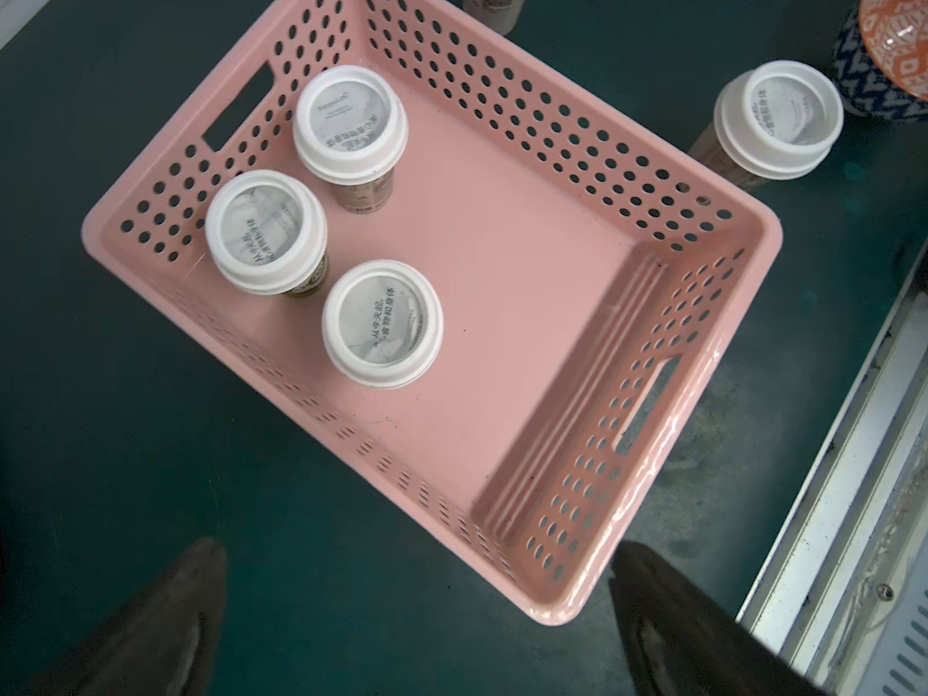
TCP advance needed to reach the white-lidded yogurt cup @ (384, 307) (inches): 6.0
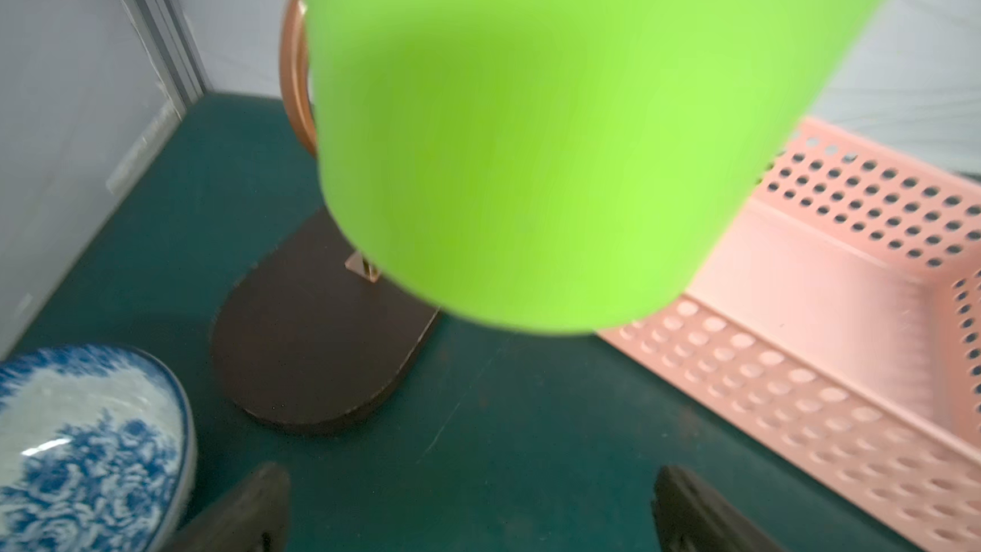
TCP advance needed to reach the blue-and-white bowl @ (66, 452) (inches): 2.6
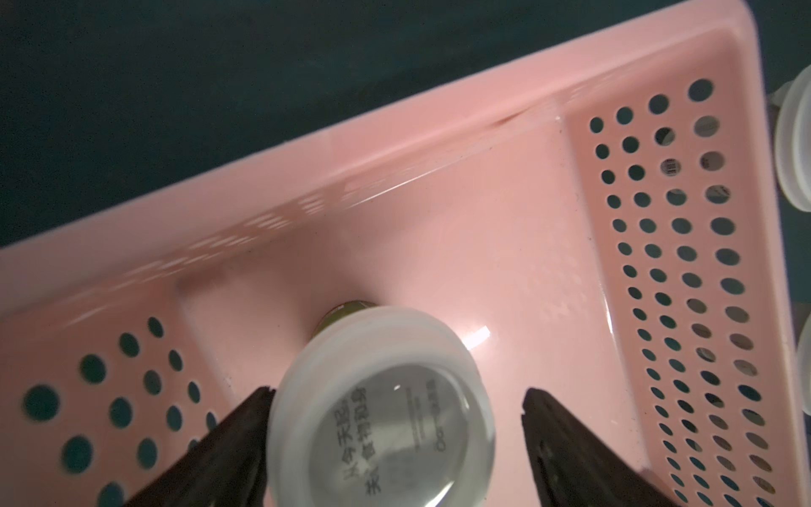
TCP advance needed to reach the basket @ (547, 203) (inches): 4.1
